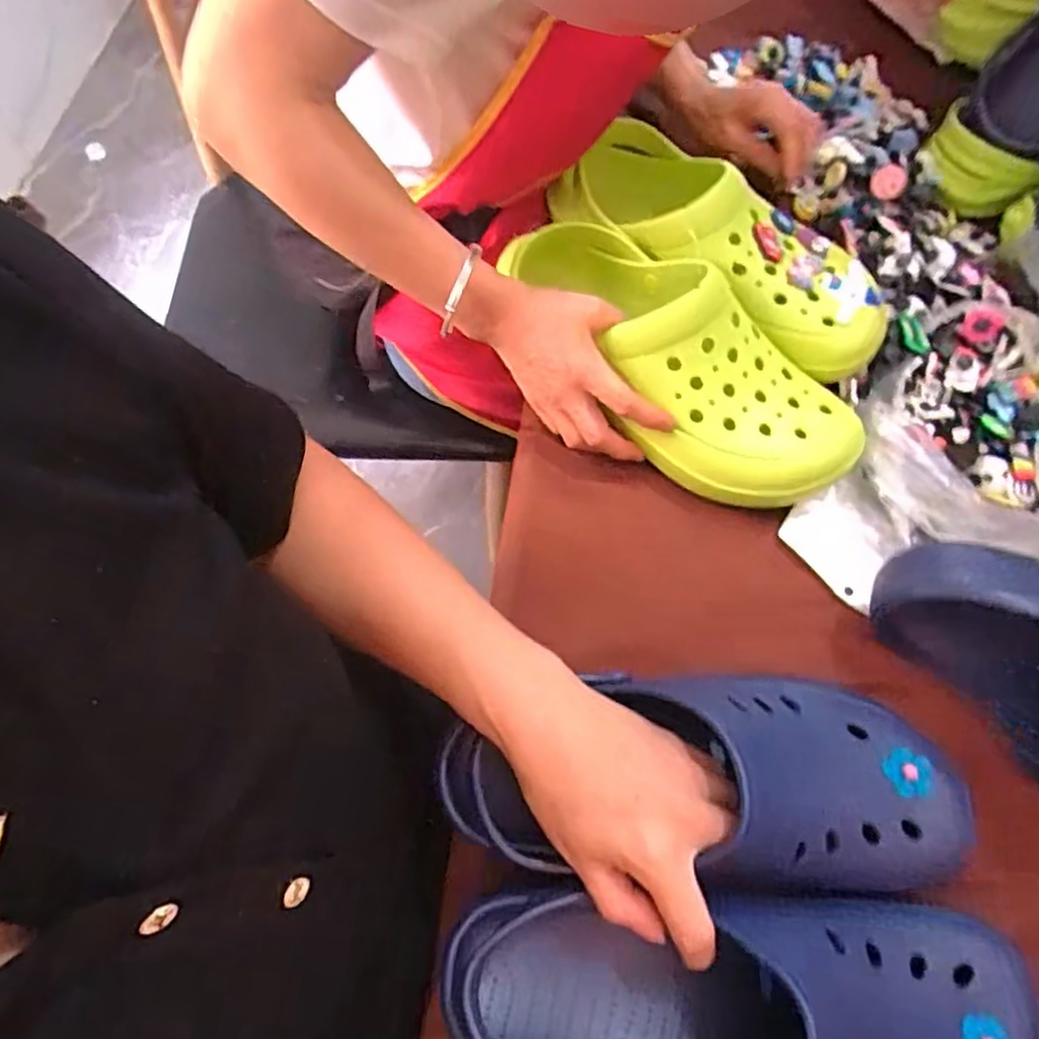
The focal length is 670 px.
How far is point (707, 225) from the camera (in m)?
0.473
